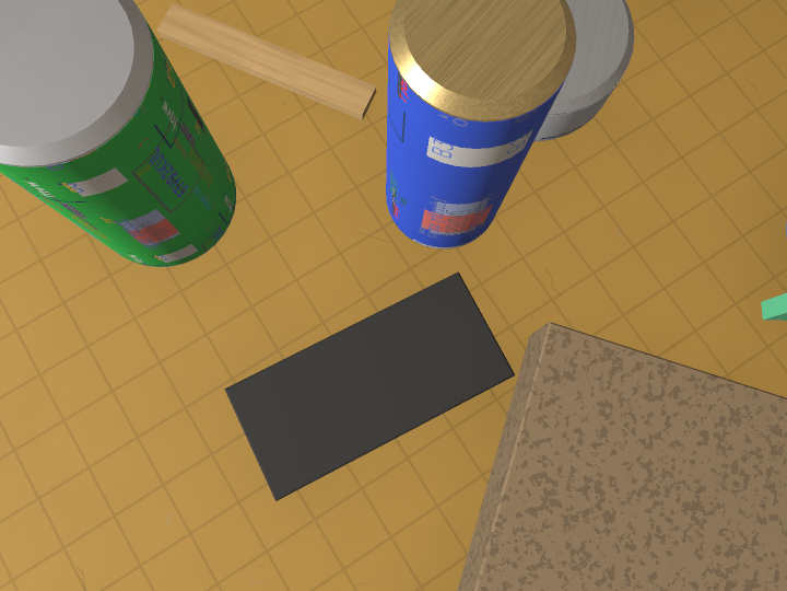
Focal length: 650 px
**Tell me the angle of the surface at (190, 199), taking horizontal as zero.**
90 degrees

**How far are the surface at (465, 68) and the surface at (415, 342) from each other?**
126 mm

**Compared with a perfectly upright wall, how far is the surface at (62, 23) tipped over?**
90 degrees

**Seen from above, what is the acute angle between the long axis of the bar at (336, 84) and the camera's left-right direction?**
24 degrees

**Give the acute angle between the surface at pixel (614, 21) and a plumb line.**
90 degrees

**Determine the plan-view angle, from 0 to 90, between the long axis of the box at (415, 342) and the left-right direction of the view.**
27 degrees

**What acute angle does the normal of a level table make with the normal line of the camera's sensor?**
12 degrees

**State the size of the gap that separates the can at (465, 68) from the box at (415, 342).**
16 mm

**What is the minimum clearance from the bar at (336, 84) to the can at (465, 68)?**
29 mm

